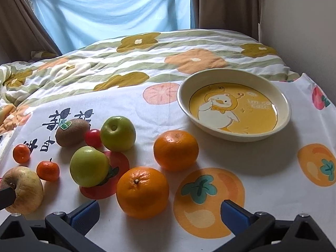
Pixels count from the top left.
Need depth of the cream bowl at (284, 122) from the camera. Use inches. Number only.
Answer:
9.5
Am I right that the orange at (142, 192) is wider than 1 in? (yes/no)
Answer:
yes
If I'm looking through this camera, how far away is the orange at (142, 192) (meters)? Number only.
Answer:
0.196
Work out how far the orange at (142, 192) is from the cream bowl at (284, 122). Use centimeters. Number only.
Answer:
22.5
